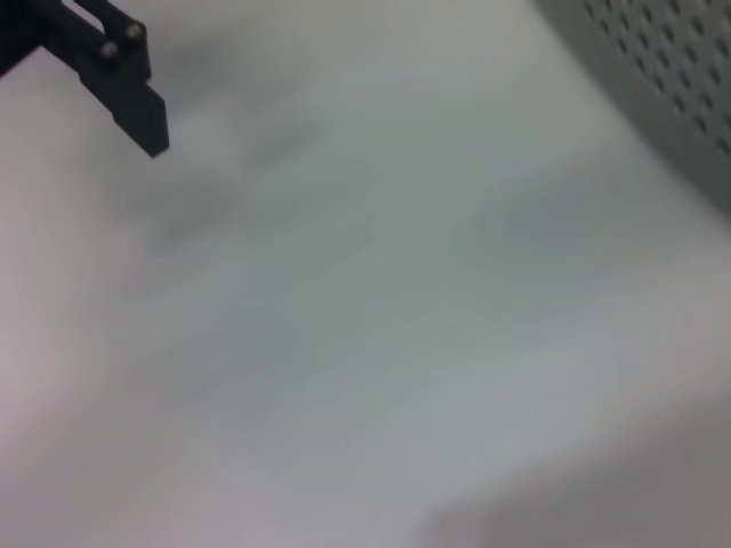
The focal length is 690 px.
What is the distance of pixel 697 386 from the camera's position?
214 mm

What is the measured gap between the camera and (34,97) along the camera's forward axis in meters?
0.36

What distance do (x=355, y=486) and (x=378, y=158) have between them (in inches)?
5.25

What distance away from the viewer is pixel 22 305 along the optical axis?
0.30m

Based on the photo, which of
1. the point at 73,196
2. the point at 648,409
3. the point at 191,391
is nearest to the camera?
the point at 648,409

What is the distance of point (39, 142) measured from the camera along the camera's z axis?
343mm

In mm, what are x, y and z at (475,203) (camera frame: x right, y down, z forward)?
(40, -28, 265)

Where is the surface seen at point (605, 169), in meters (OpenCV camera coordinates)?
(0.087, -0.040, 0.259)

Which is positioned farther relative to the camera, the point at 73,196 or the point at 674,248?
the point at 73,196

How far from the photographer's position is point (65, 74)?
14.25 inches

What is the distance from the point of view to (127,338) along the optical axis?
0.27 metres

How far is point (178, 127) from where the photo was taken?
12.77 inches

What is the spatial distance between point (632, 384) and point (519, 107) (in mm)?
122

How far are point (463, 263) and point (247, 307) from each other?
8.5 centimetres

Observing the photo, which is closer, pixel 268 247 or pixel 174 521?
pixel 174 521

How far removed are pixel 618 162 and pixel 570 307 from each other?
6.2 cm

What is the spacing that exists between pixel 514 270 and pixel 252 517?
123 mm

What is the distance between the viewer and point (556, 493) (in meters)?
0.21

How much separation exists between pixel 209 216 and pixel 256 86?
72 mm

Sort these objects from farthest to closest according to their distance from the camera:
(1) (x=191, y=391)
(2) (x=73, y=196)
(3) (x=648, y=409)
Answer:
1. (2) (x=73, y=196)
2. (1) (x=191, y=391)
3. (3) (x=648, y=409)

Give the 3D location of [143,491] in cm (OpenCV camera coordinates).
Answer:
(-8.0, 7.5, 24.2)

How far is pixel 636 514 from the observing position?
0.20 m

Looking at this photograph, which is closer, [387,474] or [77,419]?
[387,474]
